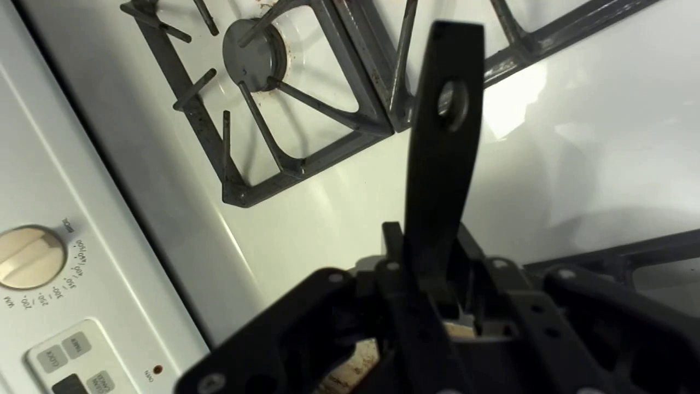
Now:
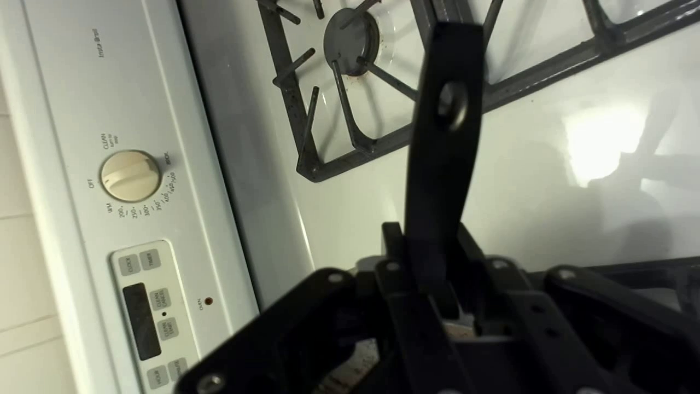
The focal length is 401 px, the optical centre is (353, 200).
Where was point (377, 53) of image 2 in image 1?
[286, 65]
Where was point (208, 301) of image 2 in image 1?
[157, 370]
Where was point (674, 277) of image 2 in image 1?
[611, 264]
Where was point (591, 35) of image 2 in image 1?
[507, 44]
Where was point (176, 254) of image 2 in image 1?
[107, 330]
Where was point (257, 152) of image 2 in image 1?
[172, 185]
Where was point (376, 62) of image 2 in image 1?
[287, 77]
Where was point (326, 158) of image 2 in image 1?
[252, 181]
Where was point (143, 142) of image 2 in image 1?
[32, 214]
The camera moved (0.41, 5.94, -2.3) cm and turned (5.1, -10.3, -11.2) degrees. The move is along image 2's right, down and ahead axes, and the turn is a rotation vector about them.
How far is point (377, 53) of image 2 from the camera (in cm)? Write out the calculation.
In image 1: (286, 65)
Lens distortion: small
Corrected for the turn = (286, 65) rotated by (-5.1, 10.3, 11.2) degrees = (382, 101)
Parallax in y = 101 - 53 = 48 px
Pixels from centre = 101 - 200 = -99 px
Depth = (focal length · move down - pixels from centre · move ahead) / parallax = (401 · 5.94 - (-99) · (-2.3)) / 48 = (2381.94 - 227.7) / 48 = 2154.24 / 48 = 44.9 cm
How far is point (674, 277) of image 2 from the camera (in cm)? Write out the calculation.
In image 1: (611, 264)
Lens distortion: small
Corrected for the turn = (611, 264) rotated by (-5.1, 10.3, 11.2) degrees = (711, 380)
Parallax in y = 380 - 277 = 103 px
Pixels from centre = 380 - 200 = 180 px
Depth = (focal length · move down - pixels from centre · move ahead) / parallax = (401 · 5.94 - 180 · (-2.3)) / 103 = (2381.94 - (-414)) / 103 = 2795.94 / 103 = 27.1 cm
